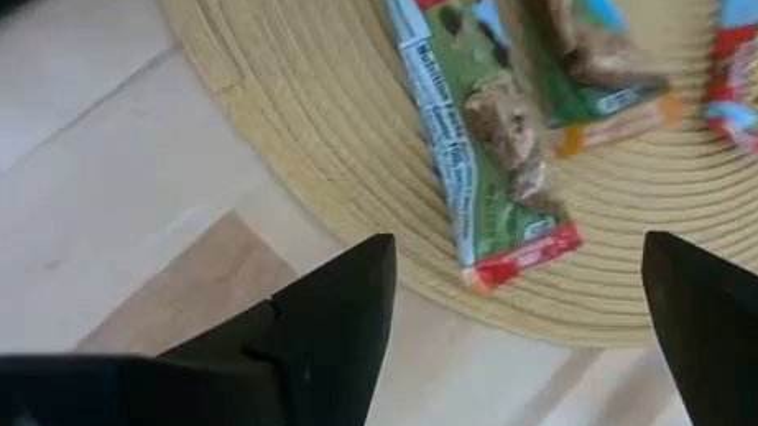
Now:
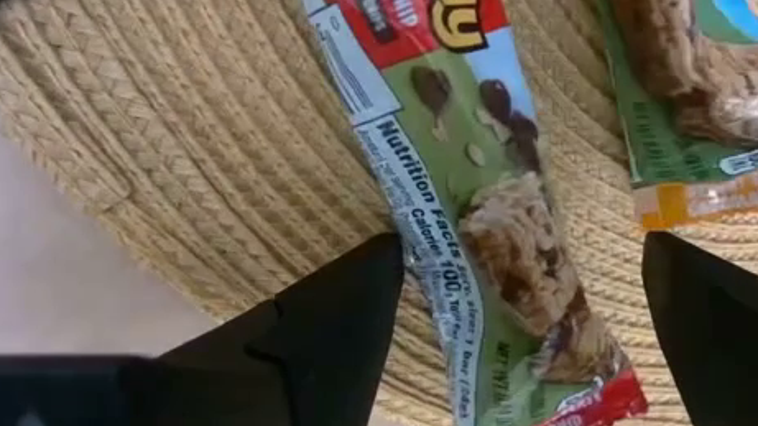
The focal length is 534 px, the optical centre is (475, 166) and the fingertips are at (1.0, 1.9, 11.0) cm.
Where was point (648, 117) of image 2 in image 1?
[554, 72]
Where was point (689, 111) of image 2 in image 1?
[575, 66]
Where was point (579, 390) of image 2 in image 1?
[538, 220]
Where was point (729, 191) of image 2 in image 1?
[608, 128]
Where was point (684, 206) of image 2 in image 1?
[582, 140]
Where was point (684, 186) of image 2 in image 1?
[581, 126]
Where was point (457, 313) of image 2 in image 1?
[460, 176]
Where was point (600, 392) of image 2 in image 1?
[551, 234]
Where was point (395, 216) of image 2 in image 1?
[422, 113]
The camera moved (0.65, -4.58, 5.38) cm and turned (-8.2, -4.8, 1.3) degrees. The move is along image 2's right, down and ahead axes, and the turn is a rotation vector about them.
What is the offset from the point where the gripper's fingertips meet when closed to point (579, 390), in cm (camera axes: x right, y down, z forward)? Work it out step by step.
Same point in image 1: (538, 220)
Lens distortion: small
Without the rotation = (538, 220) rotated by (8.2, 4.8, -1.3) degrees = (584, 142)
Disparity in y = 142 - 390 = -248 px
Pixels from centre = 142 - 166 = -24 px
Depth = (focal length · move down - pixels from centre · move ahead) / disparity = (534 · (-4.58) - (-24) · 5.38) / (-248) = (-2445.72 - (-129.12)) / (-248) = -2316.6 / (-248) = 9.3 cm
Right of the camera = (x - centre x) · depth / focal length = (579 - 475) · 9.3 / 534 = 1.8 cm
Down from the camera = (y - centre y) · depth / focal length = (390 - 166) · 9.3 / 534 = 3.9 cm
Offset = (right, down, depth) - fingertips = (1.8, 3.9, 9.3) - (1.0, 1.9, 11.0) = (0.8, 2.0, -1.7) cm
Between the fingers? maybe
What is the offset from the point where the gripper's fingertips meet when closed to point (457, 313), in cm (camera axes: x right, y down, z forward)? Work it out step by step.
Same point in image 1: (460, 176)
Lens distortion: small
Without the rotation = (460, 176) rotated by (8.2, 4.8, -1.3) degrees = (504, 99)
Disparity in y = 99 - 313 = -214 px
Pixels from centre = 99 - 166 = -67 px
Depth = (focal length · move down - pixels from centre · move ahead) / disparity = (534 · (-4.58) - (-67) · 5.38) / (-214) = (-2445.72 - (-360.46)) / (-214) = -2085.26 / (-214) = 9.7 cm
Right of the camera = (x - centre x) · depth / focal length = (457 - 475) · 9.7 / 534 = -0.3 cm
Down from the camera = (y - centre y) · depth / focal length = (313 - 166) · 9.7 / 534 = 2.7 cm
Offset = (right, down, depth) - fingertips = (-0.3, 2.7, 9.7) - (1.0, 1.9, 11.0) = (-1.3, 0.8, -1.3) cm
Between the fingers? yes
